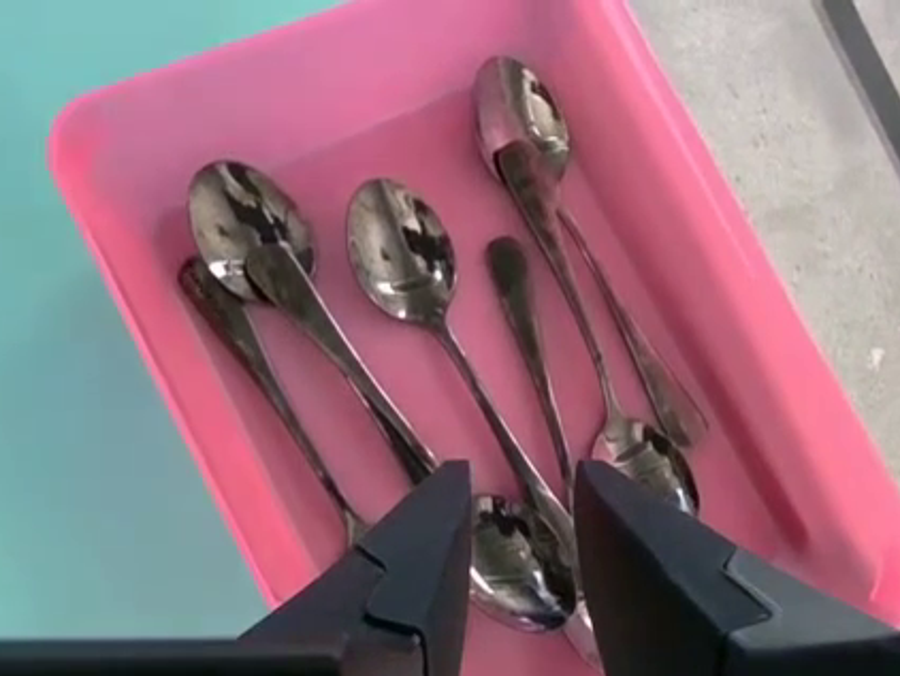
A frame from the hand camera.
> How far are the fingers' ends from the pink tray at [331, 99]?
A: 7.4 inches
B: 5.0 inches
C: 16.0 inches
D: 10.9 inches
A
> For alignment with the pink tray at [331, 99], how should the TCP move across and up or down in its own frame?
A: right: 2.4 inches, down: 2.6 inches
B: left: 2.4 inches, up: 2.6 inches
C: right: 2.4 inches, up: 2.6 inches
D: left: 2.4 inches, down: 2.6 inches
B
